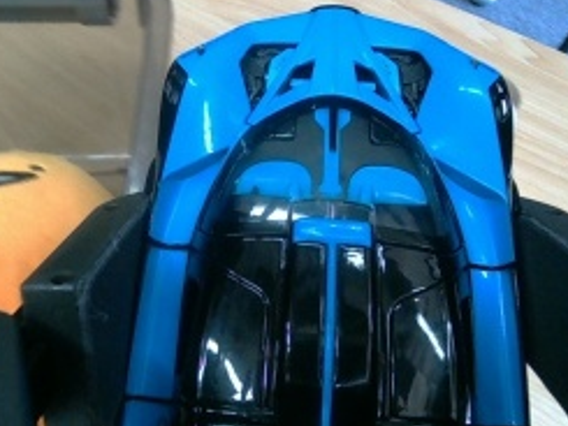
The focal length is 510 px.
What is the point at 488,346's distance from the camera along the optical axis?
0.075 meters

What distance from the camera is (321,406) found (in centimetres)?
7.2

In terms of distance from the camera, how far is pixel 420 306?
3.05 inches

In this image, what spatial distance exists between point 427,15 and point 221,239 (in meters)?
0.431

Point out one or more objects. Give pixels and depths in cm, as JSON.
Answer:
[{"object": "bin wall", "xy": [133, 31], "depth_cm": 26.9}]

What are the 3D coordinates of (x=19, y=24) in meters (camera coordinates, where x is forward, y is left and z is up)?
(0.270, 0.145, 0.104)

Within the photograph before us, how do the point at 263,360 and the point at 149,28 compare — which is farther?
the point at 149,28

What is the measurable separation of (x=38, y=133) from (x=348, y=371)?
1.127 ft

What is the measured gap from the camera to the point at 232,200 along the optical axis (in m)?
0.084

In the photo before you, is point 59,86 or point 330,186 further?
point 59,86

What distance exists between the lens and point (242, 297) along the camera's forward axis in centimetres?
7.9

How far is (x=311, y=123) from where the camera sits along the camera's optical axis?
0.086 metres

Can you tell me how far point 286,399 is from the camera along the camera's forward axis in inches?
2.88

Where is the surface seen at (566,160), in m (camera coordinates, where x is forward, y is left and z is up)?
(0.365, -0.204, 0.038)

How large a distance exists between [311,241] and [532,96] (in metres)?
0.385

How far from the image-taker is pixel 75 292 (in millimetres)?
60

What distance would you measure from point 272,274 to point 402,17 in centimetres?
42.1

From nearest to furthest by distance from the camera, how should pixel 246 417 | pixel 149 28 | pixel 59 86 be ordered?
pixel 246 417 → pixel 149 28 → pixel 59 86
